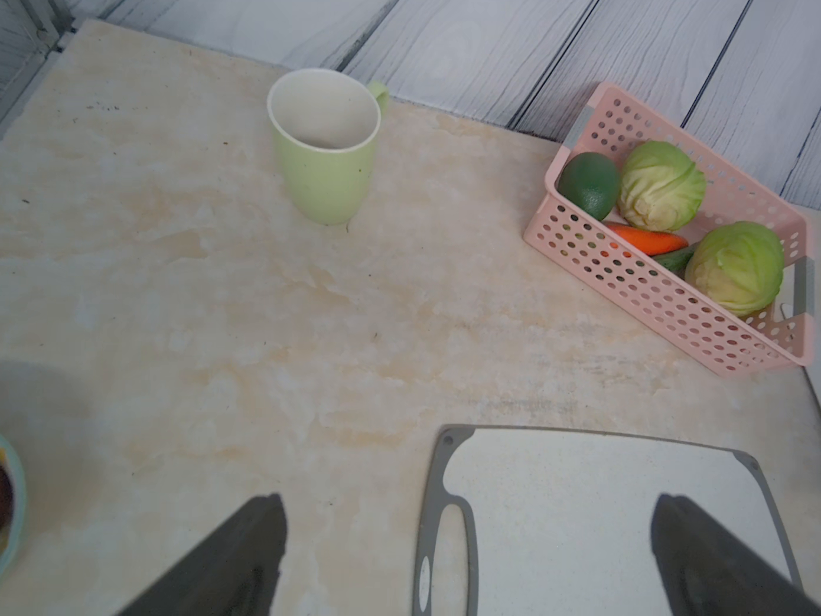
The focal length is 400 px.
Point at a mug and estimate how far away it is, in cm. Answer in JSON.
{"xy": [324, 178], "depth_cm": 30.2}
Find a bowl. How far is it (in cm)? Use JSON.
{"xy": [14, 478], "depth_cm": 20.1}
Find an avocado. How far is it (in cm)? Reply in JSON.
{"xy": [589, 183], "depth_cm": 40.4}
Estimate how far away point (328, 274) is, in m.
0.343
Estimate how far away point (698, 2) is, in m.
0.406
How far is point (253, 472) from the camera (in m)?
0.268
